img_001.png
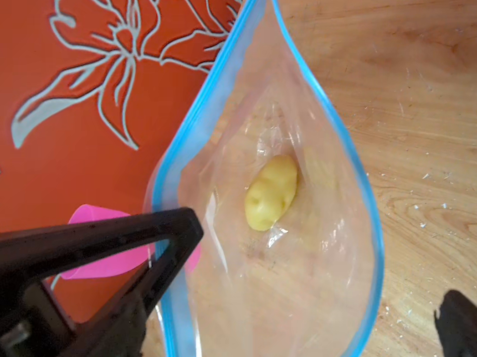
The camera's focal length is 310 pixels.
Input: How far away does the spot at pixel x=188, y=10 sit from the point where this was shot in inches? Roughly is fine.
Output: around 24 inches
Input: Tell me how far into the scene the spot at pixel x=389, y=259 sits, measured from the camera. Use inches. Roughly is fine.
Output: around 12 inches
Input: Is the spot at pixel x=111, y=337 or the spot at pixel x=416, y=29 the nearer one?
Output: the spot at pixel x=111, y=337
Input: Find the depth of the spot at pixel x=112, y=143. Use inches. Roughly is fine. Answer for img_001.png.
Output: around 23 inches
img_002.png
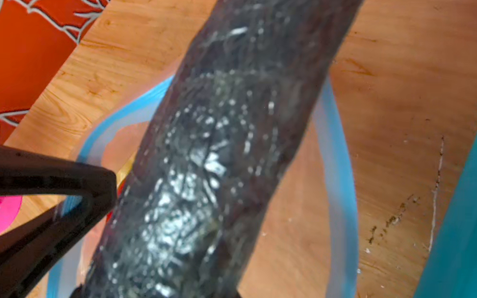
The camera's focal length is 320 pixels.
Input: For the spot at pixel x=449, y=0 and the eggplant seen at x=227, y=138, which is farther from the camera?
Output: the spot at pixel x=449, y=0
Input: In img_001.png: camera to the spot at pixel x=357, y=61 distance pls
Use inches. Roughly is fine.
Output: around 15 inches
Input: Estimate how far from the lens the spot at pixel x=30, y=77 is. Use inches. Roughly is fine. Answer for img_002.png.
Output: around 21 inches
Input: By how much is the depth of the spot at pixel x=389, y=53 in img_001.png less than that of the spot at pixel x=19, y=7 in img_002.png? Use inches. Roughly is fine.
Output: 5 inches
